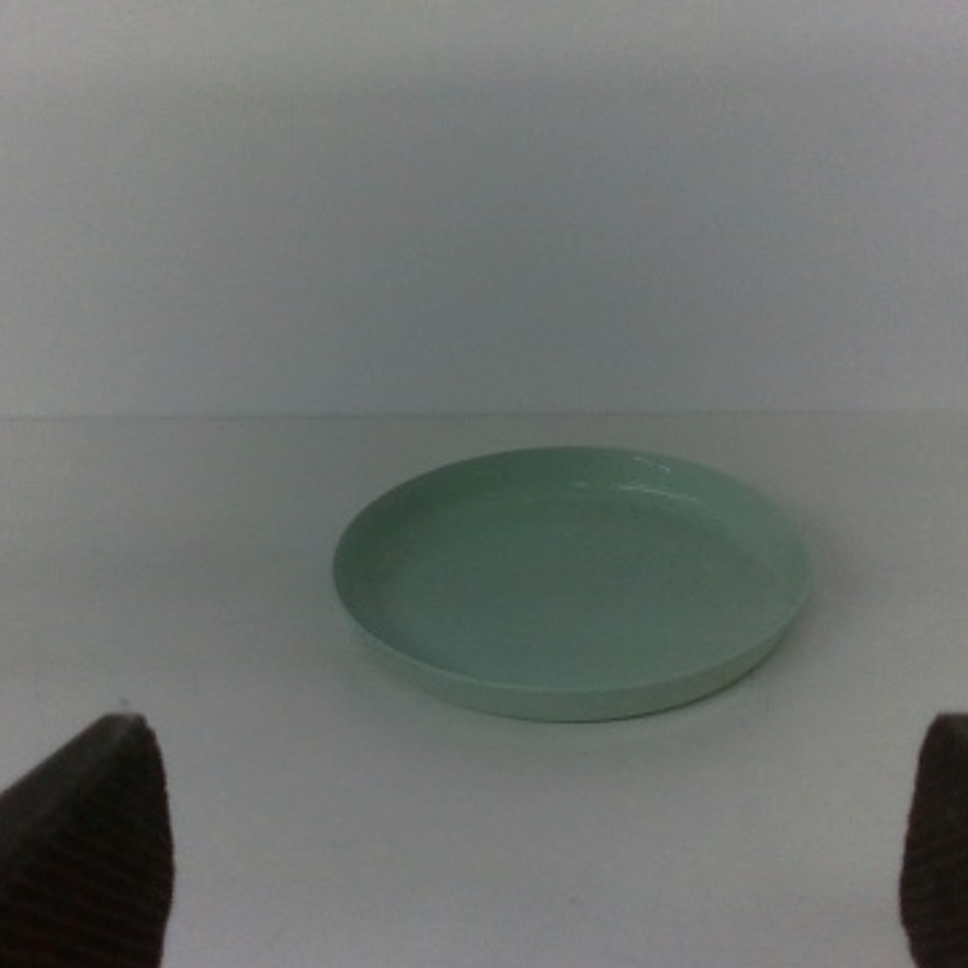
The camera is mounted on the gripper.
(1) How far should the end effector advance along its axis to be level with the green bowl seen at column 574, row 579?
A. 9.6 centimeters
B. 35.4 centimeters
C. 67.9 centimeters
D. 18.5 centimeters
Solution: B
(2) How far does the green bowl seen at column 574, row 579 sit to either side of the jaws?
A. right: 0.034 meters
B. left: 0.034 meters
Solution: A
